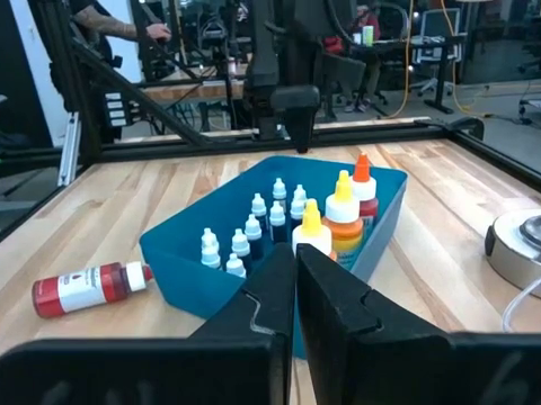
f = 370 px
camera-to-yellow bottle at <311, 230> distance:
10 in.
deeper of pixel <56, 385> and pixel <14, 235>:
Pixel <14, 235>.
range to pixel <145, 227>:
19 in.
depth of pixel <423, 98>:
152 in.
depth order pixel <325, 267> vs pixel <521, 380> - farther:
Pixel <325, 267>.
camera depth of pixel <74, 55>:
26 in.
estimated 3D distance, pixel <325, 267> to the yellow bottle at <311, 230>:
7 in.
